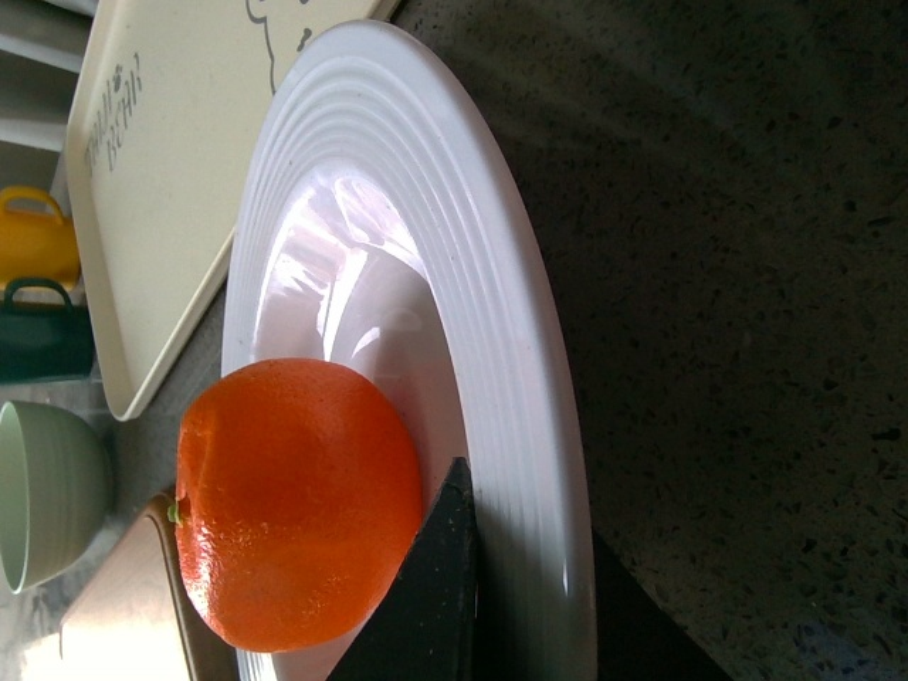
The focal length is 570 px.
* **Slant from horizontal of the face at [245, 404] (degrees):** 63 degrees
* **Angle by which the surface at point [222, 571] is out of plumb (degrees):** 57 degrees
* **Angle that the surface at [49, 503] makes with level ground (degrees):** 84 degrees
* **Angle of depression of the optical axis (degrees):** 48 degrees
